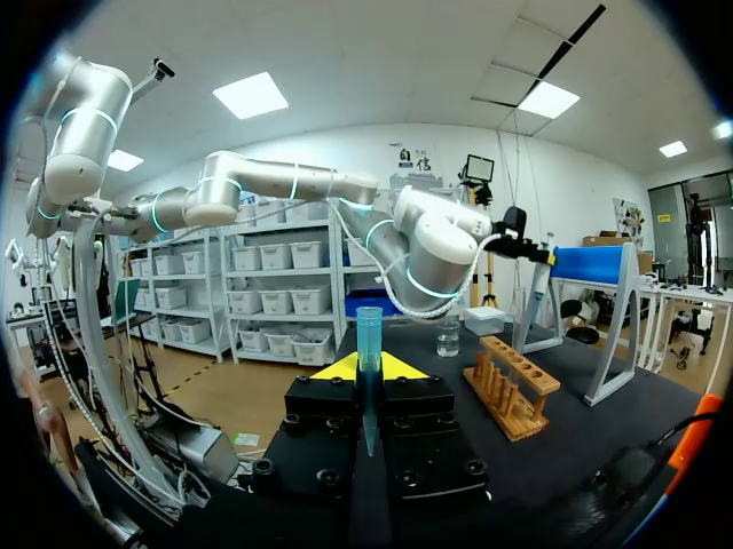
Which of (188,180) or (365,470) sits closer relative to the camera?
(365,470)

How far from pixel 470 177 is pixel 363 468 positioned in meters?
1.997

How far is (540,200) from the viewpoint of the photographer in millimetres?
2482

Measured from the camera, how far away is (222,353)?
2309 millimetres

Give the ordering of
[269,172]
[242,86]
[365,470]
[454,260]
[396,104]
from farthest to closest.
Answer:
[396,104] > [242,86] > [269,172] > [454,260] > [365,470]

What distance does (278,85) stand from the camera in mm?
1643

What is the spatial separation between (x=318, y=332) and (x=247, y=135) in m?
2.534

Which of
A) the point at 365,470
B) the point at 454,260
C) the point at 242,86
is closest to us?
the point at 365,470

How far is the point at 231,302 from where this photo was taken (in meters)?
2.092

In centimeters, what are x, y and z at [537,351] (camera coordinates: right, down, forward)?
(43.8, 22.4, 49.7)

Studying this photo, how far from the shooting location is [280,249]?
2.118 meters

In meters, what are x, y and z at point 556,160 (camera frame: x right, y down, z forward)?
(2.641, -1.518, 2.454)

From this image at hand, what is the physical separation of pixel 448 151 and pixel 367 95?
1.147 metres

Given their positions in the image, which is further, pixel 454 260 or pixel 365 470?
pixel 454 260

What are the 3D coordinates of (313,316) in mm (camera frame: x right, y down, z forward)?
(-514, 438, 2067)

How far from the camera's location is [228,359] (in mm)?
2175

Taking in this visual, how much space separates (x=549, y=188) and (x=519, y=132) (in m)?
0.854

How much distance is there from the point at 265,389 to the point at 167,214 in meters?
1.709

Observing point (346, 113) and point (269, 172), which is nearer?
point (269, 172)

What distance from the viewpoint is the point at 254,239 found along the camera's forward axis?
255.8 centimetres

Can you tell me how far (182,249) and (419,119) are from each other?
3.510m

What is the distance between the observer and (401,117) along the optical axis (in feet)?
7.882

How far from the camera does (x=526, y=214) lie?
1.436 ft
